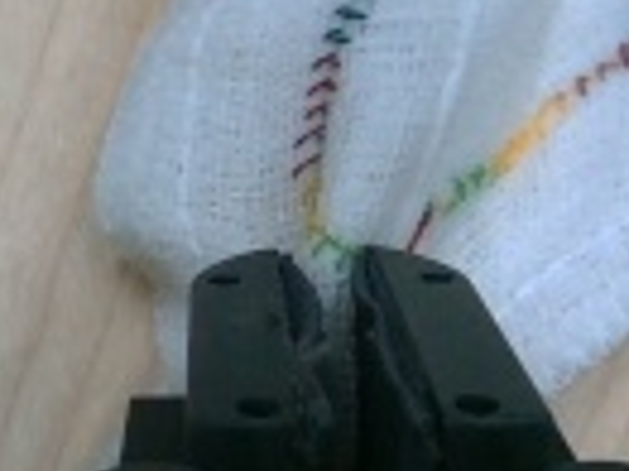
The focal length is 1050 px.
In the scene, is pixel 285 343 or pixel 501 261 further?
pixel 501 261

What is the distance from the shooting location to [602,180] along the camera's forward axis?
0.412 feet

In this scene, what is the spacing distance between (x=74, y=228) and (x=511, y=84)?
2.06 inches

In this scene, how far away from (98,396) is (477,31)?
2.31 inches

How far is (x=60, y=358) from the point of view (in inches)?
4.57

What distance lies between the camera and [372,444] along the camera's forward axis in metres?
0.093

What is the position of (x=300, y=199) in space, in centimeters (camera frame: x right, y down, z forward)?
(-0.2, -0.3, 10.8)

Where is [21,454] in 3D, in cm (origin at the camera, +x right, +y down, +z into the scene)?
(-3.2, 2.4, 11.1)

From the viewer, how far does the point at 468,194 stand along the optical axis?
0.112 meters

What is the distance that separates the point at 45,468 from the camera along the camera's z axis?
4.34 inches

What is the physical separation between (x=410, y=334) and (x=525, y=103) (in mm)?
40

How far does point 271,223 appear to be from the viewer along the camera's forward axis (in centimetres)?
10.7

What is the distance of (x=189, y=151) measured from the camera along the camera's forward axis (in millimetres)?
109

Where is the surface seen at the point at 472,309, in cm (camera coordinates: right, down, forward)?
(1.4, 0.7, 9.3)

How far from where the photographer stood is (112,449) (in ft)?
0.365

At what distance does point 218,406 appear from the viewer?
7.9 centimetres

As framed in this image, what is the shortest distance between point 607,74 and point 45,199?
0.220 feet

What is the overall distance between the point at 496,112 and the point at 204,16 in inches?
1.32
